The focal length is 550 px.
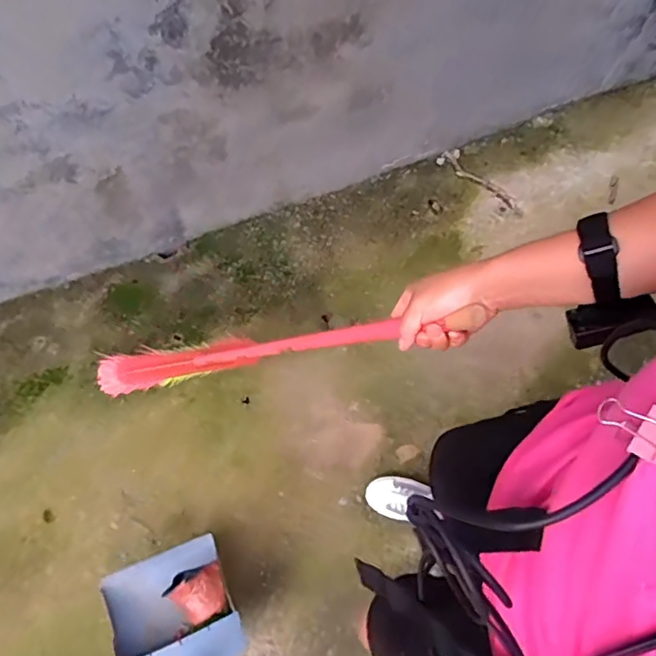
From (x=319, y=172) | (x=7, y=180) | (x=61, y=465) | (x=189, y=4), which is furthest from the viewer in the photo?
(x=319, y=172)

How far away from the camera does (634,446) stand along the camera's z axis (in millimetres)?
247

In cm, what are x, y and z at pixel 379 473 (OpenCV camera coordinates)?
(12.8, 36.1, 136.6)

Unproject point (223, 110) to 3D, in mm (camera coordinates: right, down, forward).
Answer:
(-224, -466, 1180)

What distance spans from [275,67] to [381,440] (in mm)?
888

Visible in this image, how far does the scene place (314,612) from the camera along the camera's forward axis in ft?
4.166

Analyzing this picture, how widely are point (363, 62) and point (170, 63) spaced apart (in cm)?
44.2

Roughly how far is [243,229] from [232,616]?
97.7cm

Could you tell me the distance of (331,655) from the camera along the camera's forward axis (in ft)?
4.044

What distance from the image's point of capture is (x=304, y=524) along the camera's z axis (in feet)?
4.368

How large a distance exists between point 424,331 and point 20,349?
1.313m

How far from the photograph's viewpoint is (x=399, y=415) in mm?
1432

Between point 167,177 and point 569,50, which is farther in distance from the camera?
point 569,50

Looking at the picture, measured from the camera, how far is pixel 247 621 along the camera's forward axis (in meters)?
1.267

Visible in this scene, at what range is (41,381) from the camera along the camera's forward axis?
1.440 metres

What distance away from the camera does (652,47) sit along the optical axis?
1615mm

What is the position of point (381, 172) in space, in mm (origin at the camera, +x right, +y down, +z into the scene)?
(159, -462, 1644)

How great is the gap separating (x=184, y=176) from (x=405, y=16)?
1.994 ft

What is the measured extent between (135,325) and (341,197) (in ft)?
2.250

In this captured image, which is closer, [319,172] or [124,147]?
[124,147]

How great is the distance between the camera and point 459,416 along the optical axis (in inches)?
56.92

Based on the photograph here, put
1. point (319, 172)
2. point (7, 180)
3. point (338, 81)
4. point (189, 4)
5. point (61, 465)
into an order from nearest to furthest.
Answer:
point (189, 4) < point (7, 180) < point (338, 81) < point (61, 465) < point (319, 172)

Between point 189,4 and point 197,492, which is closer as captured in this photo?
point 189,4
